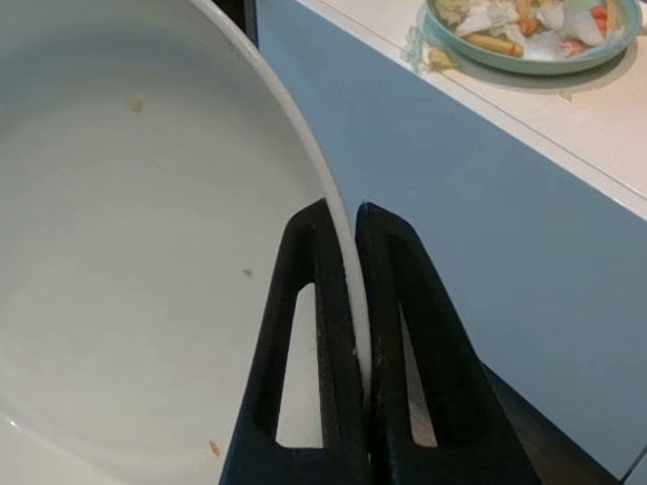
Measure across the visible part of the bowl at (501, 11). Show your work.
Actual size ≈ 19.3 cm
Edge pixels: (426, 7), (641, 21)
Apparent size = √((641 − 426)² + (21 − 7)²) = 215 px
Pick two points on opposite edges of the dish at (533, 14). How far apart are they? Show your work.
Actual size ≈ 19.4 cm
Edge pixels: (427, 14), (639, 14)
Apparent size = 639 − 427 = 212 px
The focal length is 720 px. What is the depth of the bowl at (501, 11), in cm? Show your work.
Distance from the camera = focal length × actual size ÷ apparent size = 720 × 19.3 ÷ 215 = 64.6 cm
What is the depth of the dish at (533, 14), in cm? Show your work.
Distance from the camera = focal length × actual size ÷ apparent size = 720 × 19.4 ÷ 212 = 65.9 cm
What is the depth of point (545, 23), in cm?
66.7
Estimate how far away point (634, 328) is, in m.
0.575
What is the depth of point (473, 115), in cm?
60.5
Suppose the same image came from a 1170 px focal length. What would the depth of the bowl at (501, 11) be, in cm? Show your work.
Distance from the camera = focal length × actual size ÷ apparent size = 1170 × 19.3 ÷ 215 = 105.0 cm
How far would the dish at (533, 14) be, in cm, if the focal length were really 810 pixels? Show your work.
Distance from the camera = focal length × actual size ÷ apparent size = 810 × 19.4 ÷ 212 = 74.1 cm
